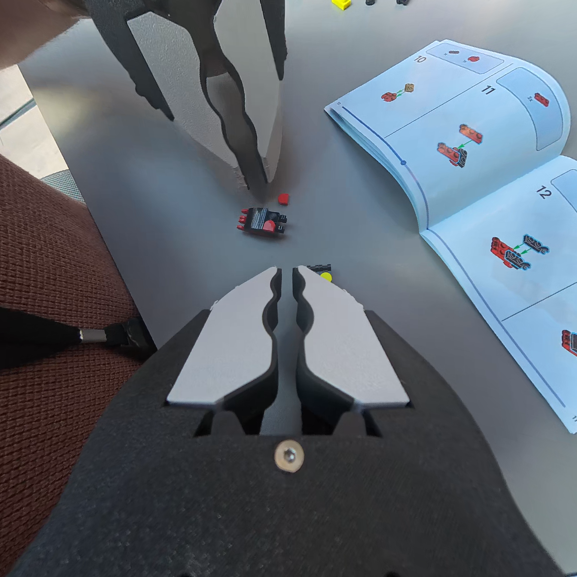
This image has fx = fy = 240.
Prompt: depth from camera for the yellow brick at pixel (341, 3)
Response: about 20.9 cm

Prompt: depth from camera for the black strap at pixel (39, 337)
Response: about 12.1 cm

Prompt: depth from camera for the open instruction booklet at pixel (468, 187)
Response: about 15.3 cm

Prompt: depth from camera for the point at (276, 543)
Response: about 3.9 cm

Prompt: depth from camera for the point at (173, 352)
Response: about 7.6 cm

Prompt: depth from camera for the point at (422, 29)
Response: about 19.5 cm

